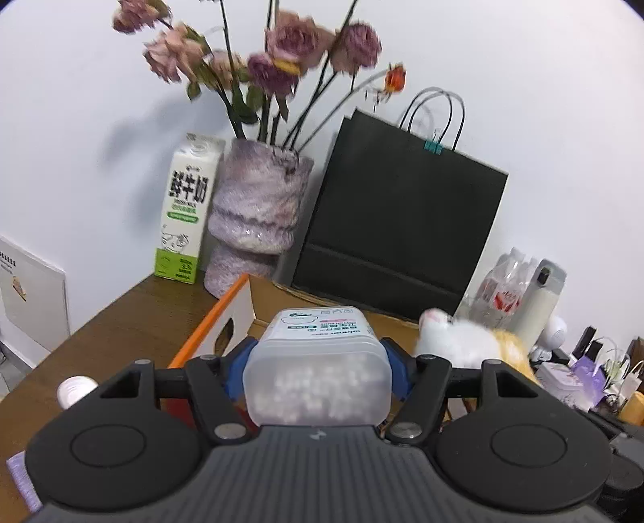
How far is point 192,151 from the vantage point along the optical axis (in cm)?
39.3

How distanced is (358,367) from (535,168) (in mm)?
609

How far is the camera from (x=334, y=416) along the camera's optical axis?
10.0 cm

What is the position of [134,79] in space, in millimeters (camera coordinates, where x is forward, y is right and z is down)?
(432, -376, -388)

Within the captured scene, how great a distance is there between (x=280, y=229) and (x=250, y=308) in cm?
11.8

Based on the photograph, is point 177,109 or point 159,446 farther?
point 177,109

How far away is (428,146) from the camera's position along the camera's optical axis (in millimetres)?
389

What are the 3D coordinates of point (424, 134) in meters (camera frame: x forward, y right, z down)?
(0.466, 0.183, -0.238)

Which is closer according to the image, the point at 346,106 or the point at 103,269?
the point at 346,106

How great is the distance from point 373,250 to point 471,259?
0.498ft

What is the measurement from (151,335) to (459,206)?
1.465 feet

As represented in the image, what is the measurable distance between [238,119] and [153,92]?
0.903 feet

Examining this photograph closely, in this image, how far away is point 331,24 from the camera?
400 millimetres

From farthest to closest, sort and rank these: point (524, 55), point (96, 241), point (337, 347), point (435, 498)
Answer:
point (96, 241) > point (524, 55) > point (337, 347) > point (435, 498)

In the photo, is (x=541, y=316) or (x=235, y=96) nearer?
(x=235, y=96)

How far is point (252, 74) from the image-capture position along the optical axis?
27.1cm

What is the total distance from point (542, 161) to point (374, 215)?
1.360 feet

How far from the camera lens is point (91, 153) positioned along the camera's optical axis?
1.576 ft

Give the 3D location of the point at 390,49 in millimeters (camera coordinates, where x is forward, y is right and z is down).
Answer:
(415, 125, -388)

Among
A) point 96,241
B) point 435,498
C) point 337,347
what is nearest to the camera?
point 435,498

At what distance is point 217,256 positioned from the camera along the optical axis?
43.8cm

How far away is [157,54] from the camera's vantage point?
0.23 metres

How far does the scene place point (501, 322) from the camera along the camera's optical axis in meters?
0.49
